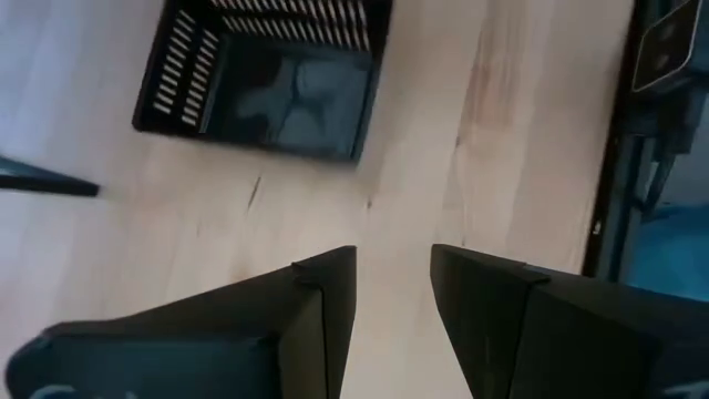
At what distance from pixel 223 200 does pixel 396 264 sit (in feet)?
0.428

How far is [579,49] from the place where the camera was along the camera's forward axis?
228mm

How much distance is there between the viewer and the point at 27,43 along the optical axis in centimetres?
30.7

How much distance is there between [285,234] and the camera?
0.805 ft

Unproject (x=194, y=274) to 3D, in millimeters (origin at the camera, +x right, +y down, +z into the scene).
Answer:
(-115, 50, 251)

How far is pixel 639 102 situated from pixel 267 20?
248mm

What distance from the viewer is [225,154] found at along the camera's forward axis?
0.856 feet

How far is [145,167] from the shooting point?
0.272m

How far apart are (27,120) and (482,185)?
1.209 feet

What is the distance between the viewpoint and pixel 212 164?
262mm

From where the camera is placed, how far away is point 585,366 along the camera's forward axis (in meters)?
0.047

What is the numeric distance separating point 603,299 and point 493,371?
0.029 metres

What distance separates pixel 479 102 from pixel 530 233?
9.0 cm

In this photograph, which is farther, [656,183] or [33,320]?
[33,320]

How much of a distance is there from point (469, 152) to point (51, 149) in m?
0.327

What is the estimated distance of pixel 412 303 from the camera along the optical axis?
22.5cm

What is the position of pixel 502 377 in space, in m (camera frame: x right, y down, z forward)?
(0.027, 0.033, 0.067)

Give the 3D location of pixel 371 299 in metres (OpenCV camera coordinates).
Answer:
(0.009, 0.062, 0.229)

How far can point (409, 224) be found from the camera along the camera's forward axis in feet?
0.765
